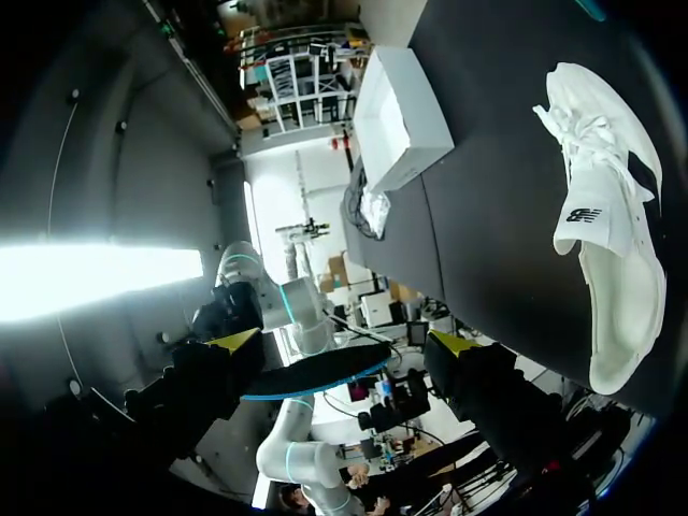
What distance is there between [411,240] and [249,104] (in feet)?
14.13

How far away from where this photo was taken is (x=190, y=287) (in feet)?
9.57

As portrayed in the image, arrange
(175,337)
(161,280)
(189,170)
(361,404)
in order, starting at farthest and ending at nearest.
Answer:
(361,404) → (189,170) → (175,337) → (161,280)

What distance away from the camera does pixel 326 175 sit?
15.145 feet

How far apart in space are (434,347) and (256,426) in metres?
5.12

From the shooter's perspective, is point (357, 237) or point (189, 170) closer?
point (357, 237)

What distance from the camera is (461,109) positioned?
31.5 cm

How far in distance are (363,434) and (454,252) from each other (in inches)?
234.41

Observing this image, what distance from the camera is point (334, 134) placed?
181.40 inches

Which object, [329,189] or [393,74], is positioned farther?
[329,189]

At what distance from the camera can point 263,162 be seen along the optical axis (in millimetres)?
4495

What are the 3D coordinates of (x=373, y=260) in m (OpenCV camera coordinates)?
(0.172, 0.042, 1.420)

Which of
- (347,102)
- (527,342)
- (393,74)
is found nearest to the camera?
(527,342)

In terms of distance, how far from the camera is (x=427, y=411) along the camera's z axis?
6.132ft

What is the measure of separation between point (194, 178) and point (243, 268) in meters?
4.18

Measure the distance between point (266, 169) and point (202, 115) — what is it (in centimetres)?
189.5

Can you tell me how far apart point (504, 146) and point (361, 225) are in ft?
3.22

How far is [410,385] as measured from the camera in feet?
6.74

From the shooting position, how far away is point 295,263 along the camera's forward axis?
162.3 cm

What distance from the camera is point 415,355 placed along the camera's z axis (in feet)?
7.36

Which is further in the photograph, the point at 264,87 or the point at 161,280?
the point at 264,87

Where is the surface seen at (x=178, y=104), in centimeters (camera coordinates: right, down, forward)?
(-260.3, -232.5, 224.0)

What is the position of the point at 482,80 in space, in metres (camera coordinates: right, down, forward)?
(0.217, -0.277, 0.233)
